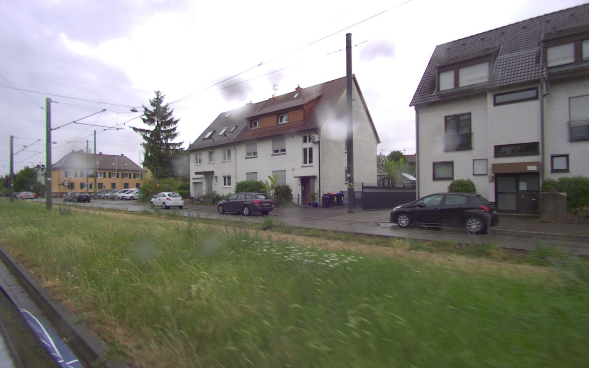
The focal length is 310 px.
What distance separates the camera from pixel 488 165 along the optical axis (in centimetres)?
1739

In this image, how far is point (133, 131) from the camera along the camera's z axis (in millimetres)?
42002

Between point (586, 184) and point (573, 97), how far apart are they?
4456 millimetres

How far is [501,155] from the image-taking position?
1663 cm

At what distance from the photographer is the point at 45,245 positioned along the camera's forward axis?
21.1 ft

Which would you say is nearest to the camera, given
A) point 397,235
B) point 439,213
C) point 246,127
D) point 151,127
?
point 397,235

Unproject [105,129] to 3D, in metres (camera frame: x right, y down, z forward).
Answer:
(-12.73, -3.59, 21.18)

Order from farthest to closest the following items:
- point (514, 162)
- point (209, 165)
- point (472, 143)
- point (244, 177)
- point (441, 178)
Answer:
point (209, 165) > point (244, 177) > point (441, 178) > point (472, 143) > point (514, 162)

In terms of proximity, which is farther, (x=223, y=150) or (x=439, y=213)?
(x=223, y=150)

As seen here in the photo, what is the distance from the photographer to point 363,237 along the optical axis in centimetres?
936

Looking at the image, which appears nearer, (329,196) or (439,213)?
(439,213)

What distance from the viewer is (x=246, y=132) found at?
32.7m

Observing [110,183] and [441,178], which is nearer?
[441,178]

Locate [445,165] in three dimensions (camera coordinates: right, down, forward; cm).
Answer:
(977, -109, 1916)

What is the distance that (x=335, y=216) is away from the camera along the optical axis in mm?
18649

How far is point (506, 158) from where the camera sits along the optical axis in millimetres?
16399

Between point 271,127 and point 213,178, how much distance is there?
10102mm

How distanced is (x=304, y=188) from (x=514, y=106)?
15437 millimetres

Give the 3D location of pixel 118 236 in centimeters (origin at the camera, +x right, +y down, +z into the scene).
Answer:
(-462, 140, 825)

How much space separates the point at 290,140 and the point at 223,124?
15.3 meters

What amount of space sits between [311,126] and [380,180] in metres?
12.0

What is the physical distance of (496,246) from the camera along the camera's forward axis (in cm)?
701

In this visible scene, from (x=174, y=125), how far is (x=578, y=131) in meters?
42.0
